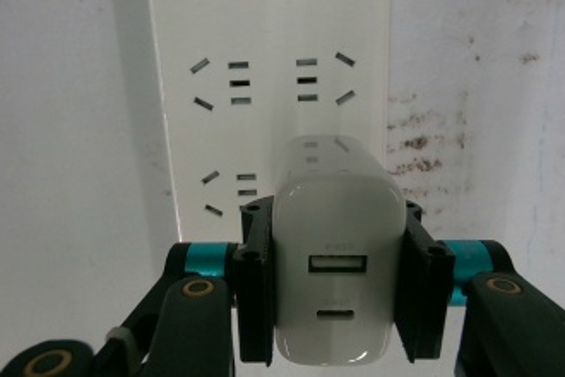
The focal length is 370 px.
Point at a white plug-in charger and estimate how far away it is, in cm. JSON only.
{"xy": [338, 218], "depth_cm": 8.3}
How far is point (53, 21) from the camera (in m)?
0.158
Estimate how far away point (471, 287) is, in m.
0.072
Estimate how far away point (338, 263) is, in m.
0.086
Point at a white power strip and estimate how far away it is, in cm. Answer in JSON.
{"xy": [273, 64], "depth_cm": 13.7}
